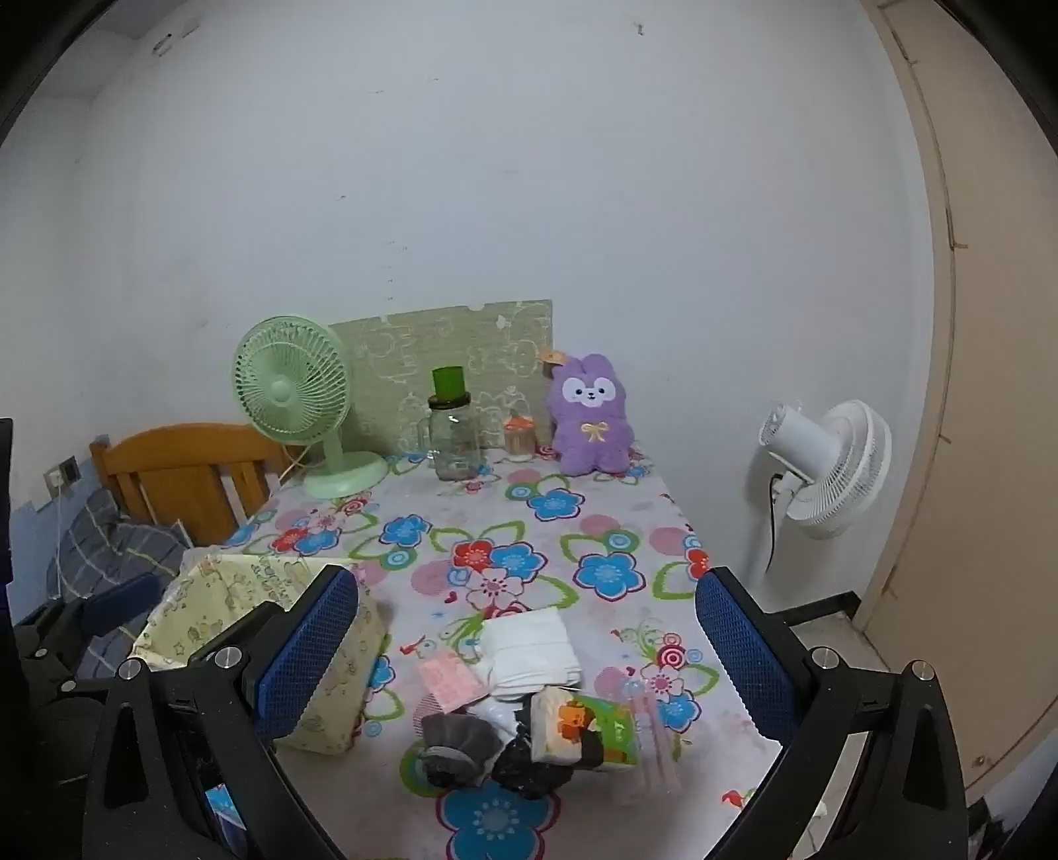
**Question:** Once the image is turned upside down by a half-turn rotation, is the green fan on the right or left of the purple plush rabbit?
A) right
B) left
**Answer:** A

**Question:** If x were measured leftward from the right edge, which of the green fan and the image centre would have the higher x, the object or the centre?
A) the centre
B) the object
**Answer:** B

